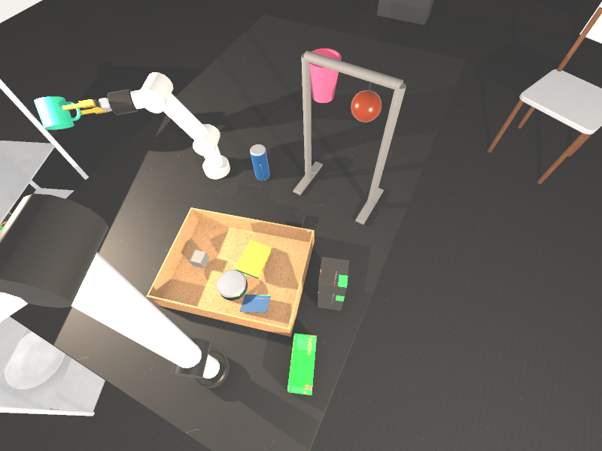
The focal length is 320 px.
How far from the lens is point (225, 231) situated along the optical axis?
3.463 ft

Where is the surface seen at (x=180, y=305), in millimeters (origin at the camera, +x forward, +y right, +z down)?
(868, -326, 216)

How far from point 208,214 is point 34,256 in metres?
0.808

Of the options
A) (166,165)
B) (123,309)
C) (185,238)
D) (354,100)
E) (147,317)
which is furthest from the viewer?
(166,165)

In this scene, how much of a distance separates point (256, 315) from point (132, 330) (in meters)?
0.541

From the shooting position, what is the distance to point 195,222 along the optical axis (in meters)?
1.061

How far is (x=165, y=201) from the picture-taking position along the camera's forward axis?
3.720ft

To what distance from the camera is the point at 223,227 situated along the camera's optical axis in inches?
41.93

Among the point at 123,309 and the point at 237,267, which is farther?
the point at 237,267

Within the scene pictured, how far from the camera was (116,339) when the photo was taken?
2.910 ft

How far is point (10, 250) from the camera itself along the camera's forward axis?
0.731 ft

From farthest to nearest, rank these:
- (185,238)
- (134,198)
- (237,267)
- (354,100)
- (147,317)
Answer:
(134,198) > (185,238) > (237,267) > (354,100) > (147,317)

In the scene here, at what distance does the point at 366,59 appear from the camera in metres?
1.546

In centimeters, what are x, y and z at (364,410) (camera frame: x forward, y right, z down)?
(149.1, 29.5, 85.6)

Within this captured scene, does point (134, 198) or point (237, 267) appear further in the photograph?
point (134, 198)

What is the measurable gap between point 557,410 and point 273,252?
5.042 ft

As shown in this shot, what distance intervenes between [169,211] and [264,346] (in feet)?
1.868

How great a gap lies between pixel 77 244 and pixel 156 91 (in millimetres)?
780

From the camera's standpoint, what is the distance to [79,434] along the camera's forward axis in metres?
1.476

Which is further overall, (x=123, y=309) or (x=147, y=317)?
(x=147, y=317)

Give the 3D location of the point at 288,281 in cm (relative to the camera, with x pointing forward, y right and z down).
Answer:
(95.7, -3.7, 16.7)

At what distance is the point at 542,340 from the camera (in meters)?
1.627

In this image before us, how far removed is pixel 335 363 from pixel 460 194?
1.703 metres
